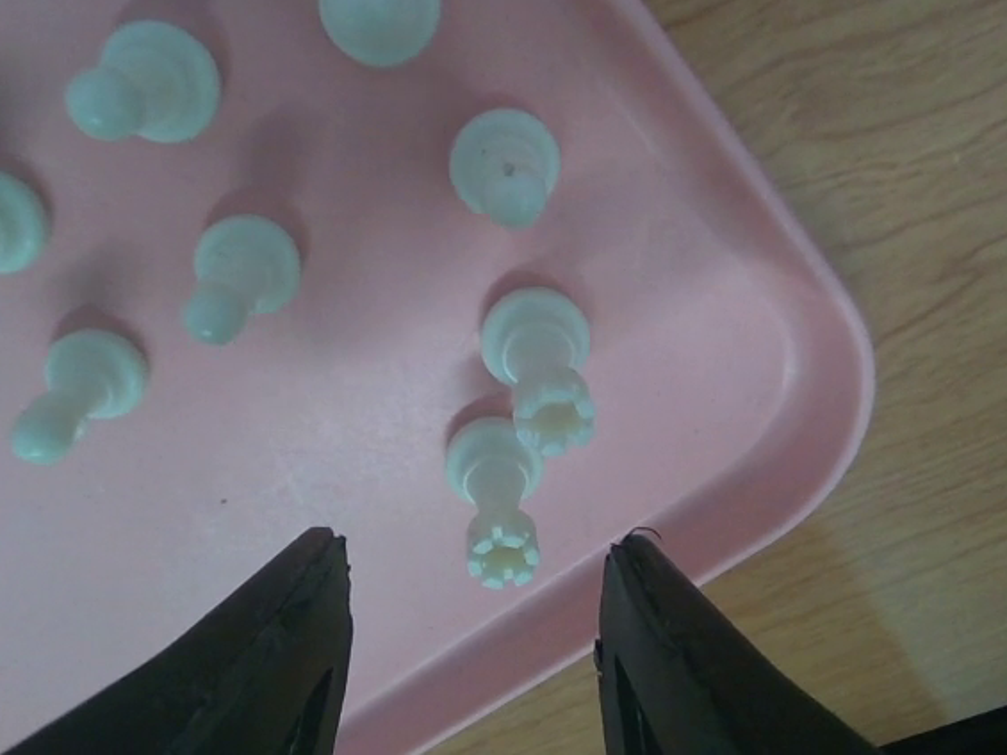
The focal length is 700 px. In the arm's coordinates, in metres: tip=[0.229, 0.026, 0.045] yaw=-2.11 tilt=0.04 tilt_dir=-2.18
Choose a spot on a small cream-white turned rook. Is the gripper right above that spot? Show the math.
Small cream-white turned rook: at (533, 335)
Spot straight below the gripper: (481, 514)
Error right in the image ≈ 0.008 m
Error up in the image ≈ 0.023 m
Image right, in the arm's axes = (cos(yaw), sin(yaw)) = (cos(-2.11), sin(-2.11)) = (-0.513, -0.858)
Image up, in the arm's axes = (-sin(yaw), cos(yaw)) = (0.858, -0.513)
Move = error right · image right + error up · image up = 0.008 · (-0.513, -0.858) + 0.023 · (0.858, -0.513) = (0.016, -0.019) m
Goal = tip + move = (0.229, 0.026) + (0.016, -0.019) = (0.245, 0.007) m
Distance to move = √(0.016² + (-0.019)²) = 0.025 m
Lined up (within 0.02 m)? 0.025 ≥ 0.02, so no
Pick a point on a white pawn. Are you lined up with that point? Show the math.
White pawn: at (93, 367)
Spot straight below the gripper: (481, 514)
Error right in the image ≈ -0.062 m
Error up in the image ≈ 0.018 m
Image right, in the arm's axes = (cos(yaw), sin(yaw)) = (cos(-2.11), sin(-2.11)) = (-0.513, -0.858)
Image up, in the arm's axes = (-sin(yaw), cos(yaw)) = (0.858, -0.513)
Move = error right · image right + error up · image up = -0.062 · (-0.513, -0.858) + 0.018 · (0.858, -0.513) = (0.047, 0.044) m
Goal = tip + move = (0.229, 0.026) + (0.047, 0.044) = (0.276, 0.070) m
Distance to move = √(0.047² + 0.044²) = 0.064 m
Lined up (within 0.02 m)? 0.064 ≥ 0.02, so no
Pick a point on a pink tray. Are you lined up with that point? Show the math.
Pink tray: at (50, 577)
Spot straight below the gripper: (481, 514)
Error right in the image ≈ -0.087 m
Error up in the image ≈ -0.034 m
Image right, in the arm's axes = (cos(yaw), sin(yaw)) = (cos(-2.11), sin(-2.11)) = (-0.513, -0.858)
Image up, in the arm's axes = (-sin(yaw), cos(yaw)) = (0.858, -0.513)
Move = error right · image right + error up · image up = -0.087 · (-0.513, -0.858) + (-0.034) · (0.858, -0.513) = (0.015, 0.092) m
Goal = tip + move = (0.229, 0.026) + (0.015, 0.092) = (0.244, 0.118) m
Distance to move = √(0.015² + 0.092²) = 0.093 m
Lined up (within 0.02 m)? 0.093 ≥ 0.02, so no
